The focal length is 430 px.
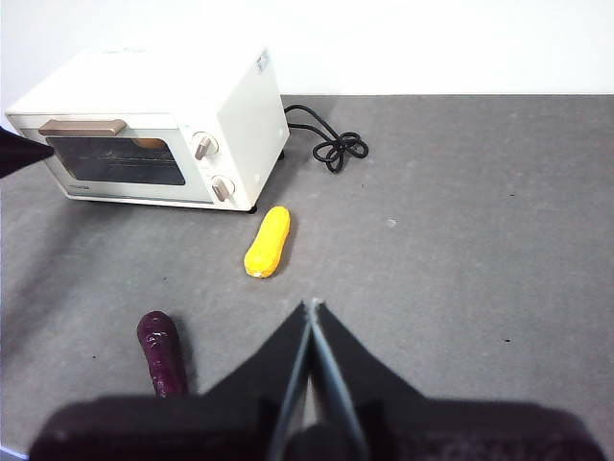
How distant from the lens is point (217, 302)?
0.59 metres

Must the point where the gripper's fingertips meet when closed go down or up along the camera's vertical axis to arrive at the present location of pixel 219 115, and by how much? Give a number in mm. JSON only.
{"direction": "up", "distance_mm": 172}

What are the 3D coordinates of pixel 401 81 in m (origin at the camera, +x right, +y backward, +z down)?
(0.175, -0.876, -0.299)

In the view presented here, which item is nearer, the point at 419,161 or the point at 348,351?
the point at 348,351

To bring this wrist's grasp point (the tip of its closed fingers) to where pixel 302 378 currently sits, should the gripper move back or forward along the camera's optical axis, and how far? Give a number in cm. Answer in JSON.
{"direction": "back", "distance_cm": 2.8}

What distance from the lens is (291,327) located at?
11.0 cm

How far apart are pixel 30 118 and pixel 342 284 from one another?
0.52 m

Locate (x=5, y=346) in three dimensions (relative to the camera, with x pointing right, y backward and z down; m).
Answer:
(-0.425, -0.595, 0.161)

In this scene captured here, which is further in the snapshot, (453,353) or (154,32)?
(154,32)

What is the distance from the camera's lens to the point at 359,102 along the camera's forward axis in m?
0.90

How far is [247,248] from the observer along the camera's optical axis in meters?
0.66

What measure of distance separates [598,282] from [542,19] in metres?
0.47

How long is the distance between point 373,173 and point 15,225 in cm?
64.6

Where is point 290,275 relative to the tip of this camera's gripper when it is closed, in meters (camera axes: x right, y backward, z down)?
(-0.034, -0.473, 0.039)

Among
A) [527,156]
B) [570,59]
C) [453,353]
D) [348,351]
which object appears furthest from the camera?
[570,59]

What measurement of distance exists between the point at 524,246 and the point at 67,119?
0.66 m

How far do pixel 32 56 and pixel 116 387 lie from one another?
0.91 meters

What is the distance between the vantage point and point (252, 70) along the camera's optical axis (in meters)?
0.64

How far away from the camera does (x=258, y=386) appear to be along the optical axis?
0.08 meters

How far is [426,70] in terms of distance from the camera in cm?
84.5

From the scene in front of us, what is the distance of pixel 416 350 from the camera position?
50.0cm

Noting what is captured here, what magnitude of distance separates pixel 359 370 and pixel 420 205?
0.60m

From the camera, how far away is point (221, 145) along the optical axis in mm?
588

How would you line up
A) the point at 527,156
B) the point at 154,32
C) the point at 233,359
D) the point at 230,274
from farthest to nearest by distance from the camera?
the point at 154,32 > the point at 527,156 > the point at 230,274 > the point at 233,359

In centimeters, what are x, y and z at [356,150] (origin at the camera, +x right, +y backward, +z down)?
(7.5, -78.0, -14.2)

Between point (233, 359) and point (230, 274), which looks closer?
point (233, 359)

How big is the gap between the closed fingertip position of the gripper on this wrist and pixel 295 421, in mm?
40
